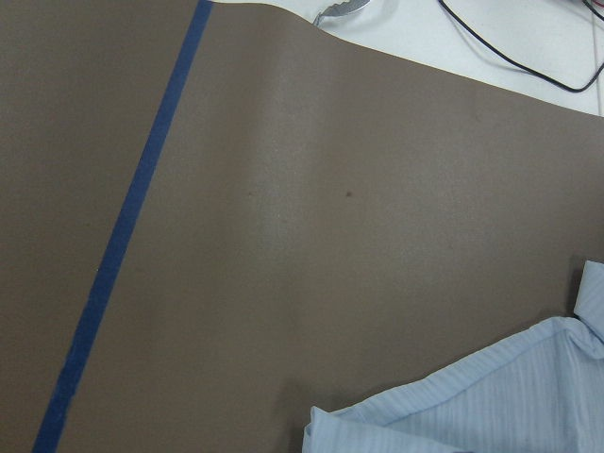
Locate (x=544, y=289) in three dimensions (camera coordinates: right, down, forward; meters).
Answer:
(0.153, 0.038, 0.277)

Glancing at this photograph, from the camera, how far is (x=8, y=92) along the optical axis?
0.250 meters

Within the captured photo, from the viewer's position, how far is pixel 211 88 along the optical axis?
0.913ft

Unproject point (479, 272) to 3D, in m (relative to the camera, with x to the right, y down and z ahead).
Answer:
(0.110, 0.027, 0.272)

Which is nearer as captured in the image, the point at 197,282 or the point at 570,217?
the point at 197,282

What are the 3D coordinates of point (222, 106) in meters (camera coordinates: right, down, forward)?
(-0.050, -0.077, 0.275)

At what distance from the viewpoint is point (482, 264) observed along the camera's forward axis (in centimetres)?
27.4

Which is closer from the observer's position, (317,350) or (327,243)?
(317,350)

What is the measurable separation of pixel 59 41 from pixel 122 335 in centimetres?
18.5

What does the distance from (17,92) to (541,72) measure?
499 millimetres

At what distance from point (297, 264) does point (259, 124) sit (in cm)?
9.3

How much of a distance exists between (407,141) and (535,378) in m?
0.165

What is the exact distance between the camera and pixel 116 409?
210mm

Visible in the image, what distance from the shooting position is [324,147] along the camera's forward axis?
0.919 feet

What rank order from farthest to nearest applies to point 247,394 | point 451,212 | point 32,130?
point 451,212 → point 32,130 → point 247,394

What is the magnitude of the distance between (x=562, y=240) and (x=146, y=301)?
26.3 centimetres

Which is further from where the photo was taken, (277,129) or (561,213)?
(561,213)

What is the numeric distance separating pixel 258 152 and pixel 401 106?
108 millimetres

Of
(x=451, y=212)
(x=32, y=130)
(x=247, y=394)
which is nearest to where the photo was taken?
(x=247, y=394)

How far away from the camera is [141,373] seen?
0.217 metres

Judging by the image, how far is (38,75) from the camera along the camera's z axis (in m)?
0.258

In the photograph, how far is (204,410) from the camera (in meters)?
0.217

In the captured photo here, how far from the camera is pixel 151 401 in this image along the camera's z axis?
0.214 meters
